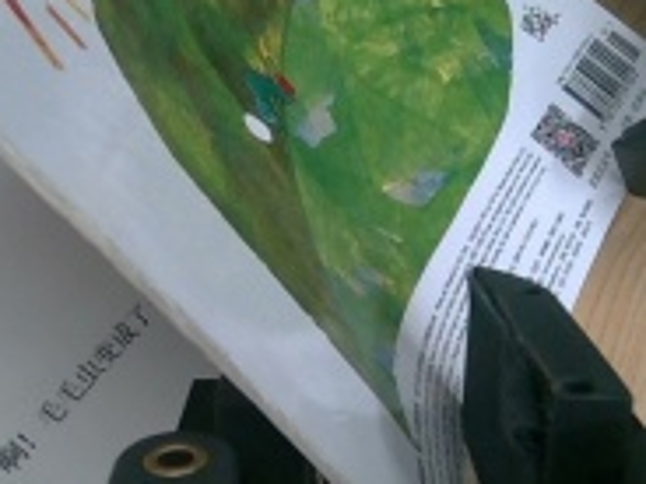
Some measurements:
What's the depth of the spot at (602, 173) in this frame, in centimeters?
Approximately 18.9 centimeters.
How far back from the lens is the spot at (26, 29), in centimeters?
Approximately 7.3 centimeters.
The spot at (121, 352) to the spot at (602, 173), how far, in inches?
Approximately 4.8 inches.
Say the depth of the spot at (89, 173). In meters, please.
Approximately 0.070 meters.
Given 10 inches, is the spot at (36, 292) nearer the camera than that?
Yes.
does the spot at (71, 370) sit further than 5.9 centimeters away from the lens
Yes.
